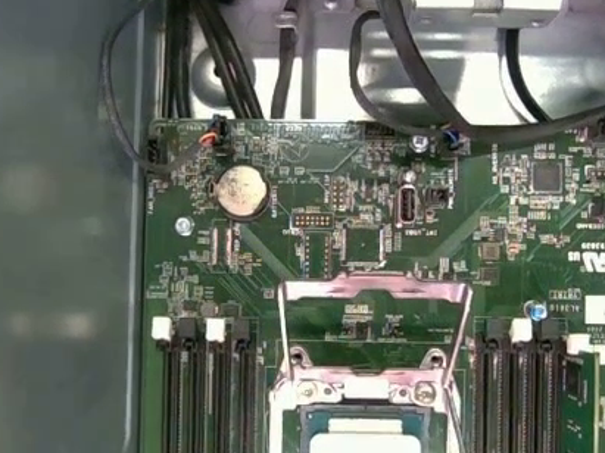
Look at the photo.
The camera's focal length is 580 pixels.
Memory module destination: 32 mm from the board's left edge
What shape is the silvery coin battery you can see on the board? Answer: Round, like a disc.
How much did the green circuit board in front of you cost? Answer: Can't tell from the photo.
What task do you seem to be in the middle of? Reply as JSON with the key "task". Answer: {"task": "working on or inspecting a computer motherboard"}
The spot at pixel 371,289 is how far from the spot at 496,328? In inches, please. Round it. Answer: 2 inches
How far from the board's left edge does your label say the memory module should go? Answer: The label says it should go 32 mm from the board's left edge.
